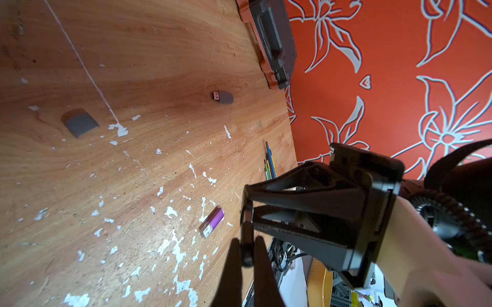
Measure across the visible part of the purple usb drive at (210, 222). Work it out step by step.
True span ≈ 4.6 cm
Opposite edges: (201, 233), (222, 210)
Span in the image = √((222 - 201)² + (233 - 210)²) = 31 px
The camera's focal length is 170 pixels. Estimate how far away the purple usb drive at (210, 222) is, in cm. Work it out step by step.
Depth = focal length × true span / span in the image = 170 × 4.6 / 31 = 25.2 cm
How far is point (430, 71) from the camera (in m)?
0.50
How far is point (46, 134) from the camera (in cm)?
13.4
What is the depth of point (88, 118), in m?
0.15
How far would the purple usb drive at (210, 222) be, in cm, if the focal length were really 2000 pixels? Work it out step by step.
Depth = focal length × true span / span in the image = 2000 × 4.6 / 31 = 296.8 cm
